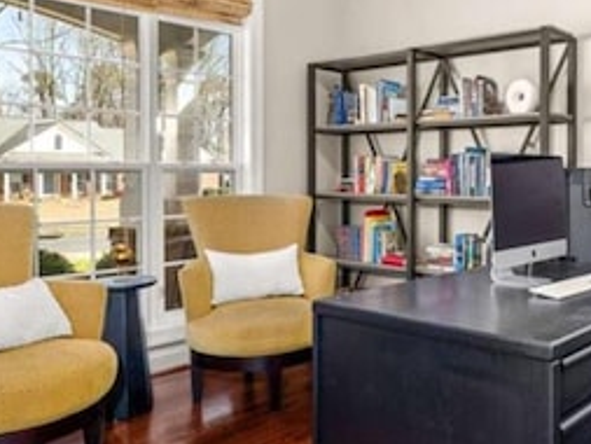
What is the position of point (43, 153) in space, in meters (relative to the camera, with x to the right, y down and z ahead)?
(-1.18, -0.35, 3.54)

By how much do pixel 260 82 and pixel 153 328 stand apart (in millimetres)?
1566

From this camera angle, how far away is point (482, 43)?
3392 millimetres

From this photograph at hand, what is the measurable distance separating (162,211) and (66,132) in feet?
2.12

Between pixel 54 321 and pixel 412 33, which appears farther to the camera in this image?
pixel 412 33

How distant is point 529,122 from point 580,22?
598mm

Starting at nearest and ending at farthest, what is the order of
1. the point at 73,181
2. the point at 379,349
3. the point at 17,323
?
the point at 379,349 < the point at 17,323 < the point at 73,181

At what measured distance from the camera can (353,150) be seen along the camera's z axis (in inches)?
176

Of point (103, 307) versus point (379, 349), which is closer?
point (379, 349)

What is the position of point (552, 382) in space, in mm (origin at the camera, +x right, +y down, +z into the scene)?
(567, 353, 1380)

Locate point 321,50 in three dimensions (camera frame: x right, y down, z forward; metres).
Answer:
(0.20, -1.18, 4.49)

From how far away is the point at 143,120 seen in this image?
381 cm

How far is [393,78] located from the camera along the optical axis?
4.27m

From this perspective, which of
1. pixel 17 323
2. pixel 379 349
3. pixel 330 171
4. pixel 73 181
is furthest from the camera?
pixel 330 171

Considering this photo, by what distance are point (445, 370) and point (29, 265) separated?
6.62 feet

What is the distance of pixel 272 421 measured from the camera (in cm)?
307

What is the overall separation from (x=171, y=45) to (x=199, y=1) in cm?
31

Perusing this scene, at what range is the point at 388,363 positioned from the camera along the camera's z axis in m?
1.77

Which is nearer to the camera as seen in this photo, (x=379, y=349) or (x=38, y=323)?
(x=379, y=349)

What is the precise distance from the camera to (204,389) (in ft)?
11.6

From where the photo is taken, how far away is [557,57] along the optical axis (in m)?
3.31

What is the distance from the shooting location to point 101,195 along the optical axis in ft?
12.3

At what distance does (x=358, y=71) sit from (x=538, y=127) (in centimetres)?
155
